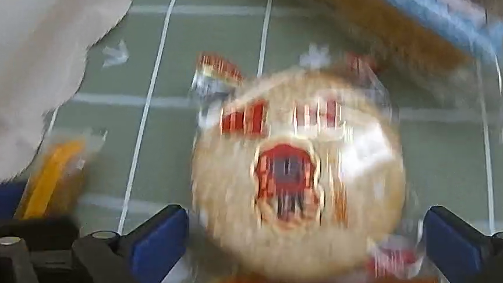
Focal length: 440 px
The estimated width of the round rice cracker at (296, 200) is 0.065 m.
